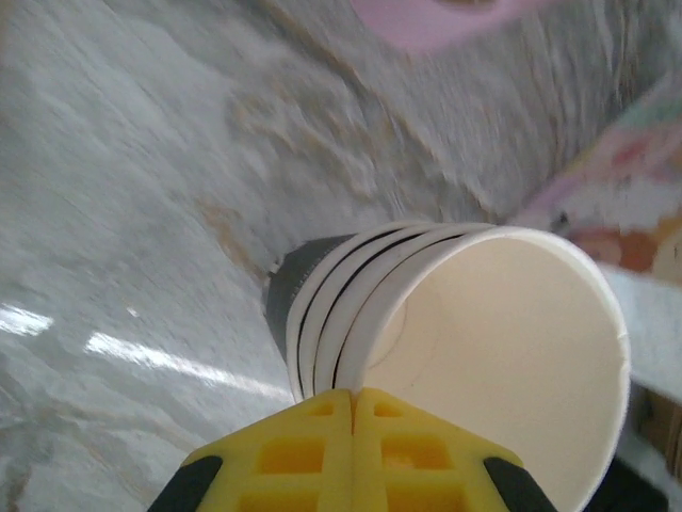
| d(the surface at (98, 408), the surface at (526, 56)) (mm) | 358 |
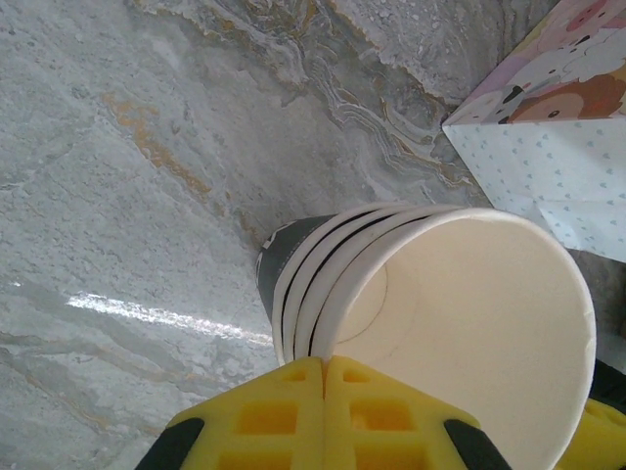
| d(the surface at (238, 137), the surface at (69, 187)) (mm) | 93 |
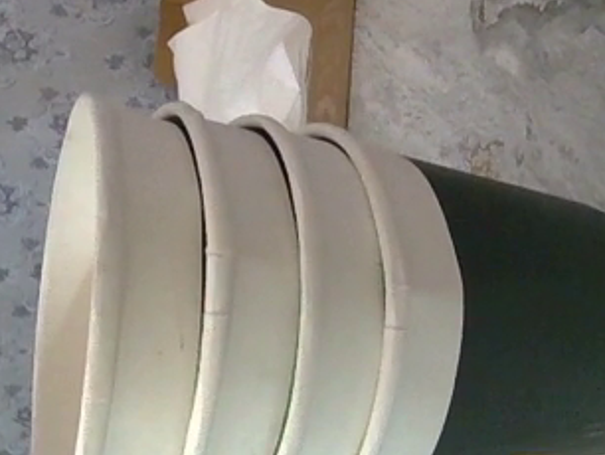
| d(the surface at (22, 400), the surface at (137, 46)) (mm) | 292 |
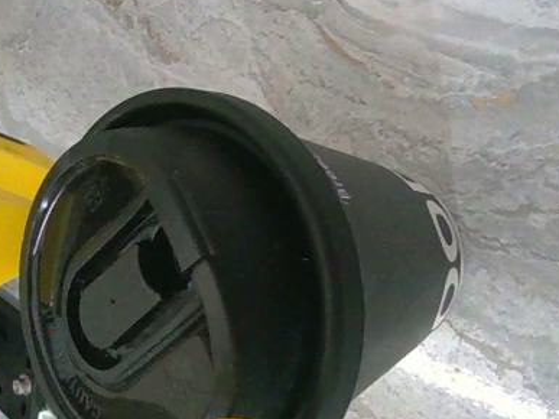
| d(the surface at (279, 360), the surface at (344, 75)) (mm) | 145 |
